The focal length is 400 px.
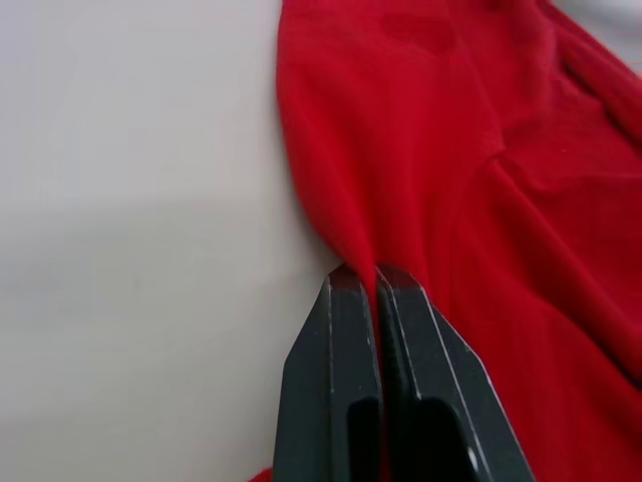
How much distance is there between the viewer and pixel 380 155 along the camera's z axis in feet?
0.36

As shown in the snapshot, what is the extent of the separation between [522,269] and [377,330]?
0.201 feet

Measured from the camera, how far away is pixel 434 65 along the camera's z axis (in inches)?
6.12

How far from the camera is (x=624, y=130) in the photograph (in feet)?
0.58

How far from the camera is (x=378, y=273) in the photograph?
0.08m

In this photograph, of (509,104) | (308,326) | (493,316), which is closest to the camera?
(308,326)

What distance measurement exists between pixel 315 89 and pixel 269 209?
0.153 ft

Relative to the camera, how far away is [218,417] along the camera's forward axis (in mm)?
81

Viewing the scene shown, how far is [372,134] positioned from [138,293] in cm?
7.6

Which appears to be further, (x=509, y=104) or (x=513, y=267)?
(x=509, y=104)

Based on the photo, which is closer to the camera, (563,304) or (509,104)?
(563,304)

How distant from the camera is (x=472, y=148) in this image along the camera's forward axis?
131 mm

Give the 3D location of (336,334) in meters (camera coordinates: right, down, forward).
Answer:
(0.002, 0.015, 0.064)

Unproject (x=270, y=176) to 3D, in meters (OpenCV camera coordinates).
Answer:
(-0.015, -0.019, 0.115)

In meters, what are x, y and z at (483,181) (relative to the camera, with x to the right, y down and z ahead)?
(0.051, -0.019, 0.124)

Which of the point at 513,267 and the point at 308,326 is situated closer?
the point at 308,326

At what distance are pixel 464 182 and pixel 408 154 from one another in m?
0.02

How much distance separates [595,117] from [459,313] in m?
0.14

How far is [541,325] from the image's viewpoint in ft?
0.33

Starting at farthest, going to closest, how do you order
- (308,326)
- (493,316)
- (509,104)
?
(509,104) > (493,316) > (308,326)

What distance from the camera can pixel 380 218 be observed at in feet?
0.33

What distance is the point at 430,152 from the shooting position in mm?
124
